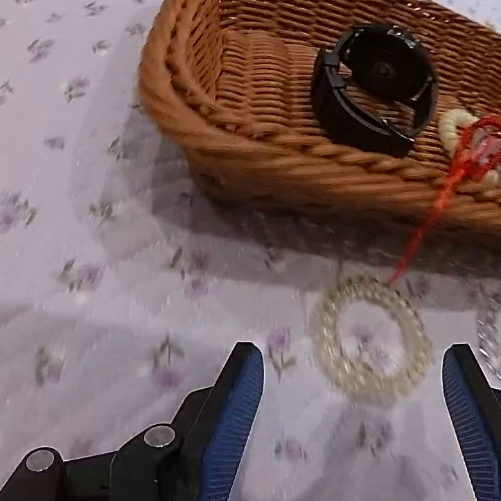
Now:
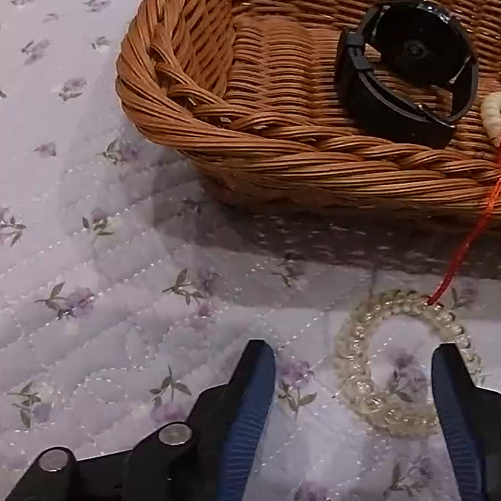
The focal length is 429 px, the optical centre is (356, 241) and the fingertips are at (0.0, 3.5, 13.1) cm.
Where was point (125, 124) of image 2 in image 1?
[127, 124]
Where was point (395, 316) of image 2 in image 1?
[359, 299]
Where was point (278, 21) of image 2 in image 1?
[261, 36]
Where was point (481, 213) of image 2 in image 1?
[435, 215]
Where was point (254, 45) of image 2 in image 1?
[240, 58]
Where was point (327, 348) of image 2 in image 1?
[304, 321]
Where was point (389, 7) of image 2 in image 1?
[362, 31]
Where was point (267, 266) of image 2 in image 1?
[250, 251]
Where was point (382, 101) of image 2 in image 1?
[351, 115]
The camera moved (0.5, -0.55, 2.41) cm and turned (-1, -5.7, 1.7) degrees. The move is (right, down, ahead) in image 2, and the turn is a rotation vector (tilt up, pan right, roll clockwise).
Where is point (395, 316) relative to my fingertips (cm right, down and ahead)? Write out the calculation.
Match in image 1: (359, 299)
Lens distortion: small
Without the rotation = (359, 299) rotated by (1, 5.7, -1.7) degrees = (403, 291)
Shift in y = 291 − 316 = -25 px
Pixels from centre = 291 − 241 = 50 px
Depth = (focal length × move down − pixels from centre × move ahead) / shift = (429 × (-0.55) − 50 × 2.41) / (-25) = (-235.95 − 120.5) / (-25) = -356.45 / (-25) = 14.3 cm
Right of the camera = (x − centre x) × depth / focal length = (395 − 356) × 14.3 / 429 = 1.3 cm
Down from the camera = (y − centre y) × depth / focal length = (316 − 241) × 14.3 / 429 = 2.5 cm
From the fingertips = (right, down, depth) − fingertips = (1.3, 2.5, 14.3) − (0.0, 3.5, 13.1) = (1.3, -1.0, 1.2) cm
Is that point where the fingertips would close? maybe
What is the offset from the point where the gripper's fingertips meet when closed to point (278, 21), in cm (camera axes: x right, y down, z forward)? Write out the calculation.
Match in image 1: (261, 36)
Lens distortion: too large to triangulate
Estimated depth ≈ 21.0 cm
Right of the camera ≈ -4.3 cm
Down from the camera ≈ -12.1 cm
From the fingertips = (right, down, depth) − fingertips = (-4.3, -12.1, 21.0) − (0.0, 3.5, 13.1) = (-4.3, -15.6, 7.9) cm
Is that point where the fingertips would close? no
